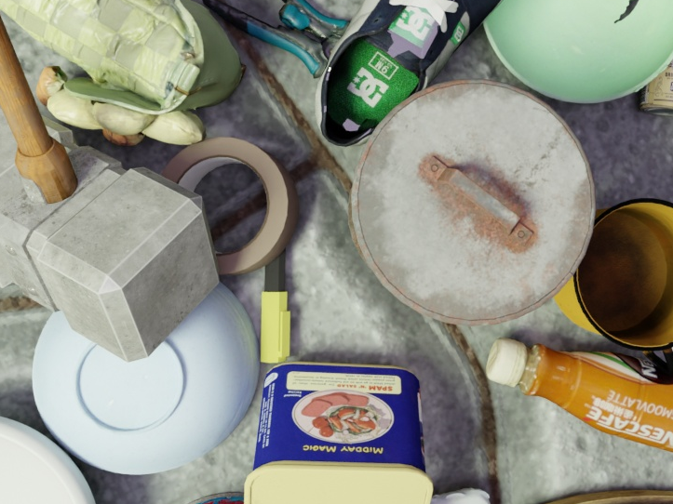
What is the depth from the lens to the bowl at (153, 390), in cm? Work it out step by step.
Edge pixels: (31, 379), (259, 379)
Actual size across the view ≈ 15.1 cm
Size in pixels = 259 − 31 = 228 px
Focal length ≈ 850 px
Depth = focal length × actual size / size in pixels = 850 × 15.1 / 228 = 56.3 cm
